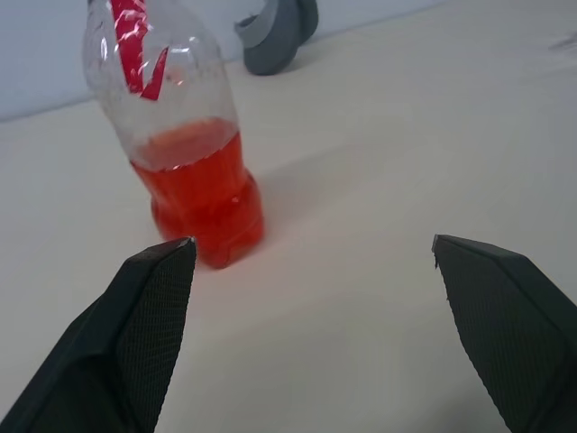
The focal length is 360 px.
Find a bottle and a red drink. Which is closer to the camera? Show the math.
Bottle: at (155, 72), depth: about 14.4 cm
Red drink: at (205, 198), depth: about 18.4 cm
Depths: 14.4 < 18.4
Closer to the camera: bottle
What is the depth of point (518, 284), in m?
0.07
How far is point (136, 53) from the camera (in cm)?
14.1
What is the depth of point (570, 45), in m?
0.40
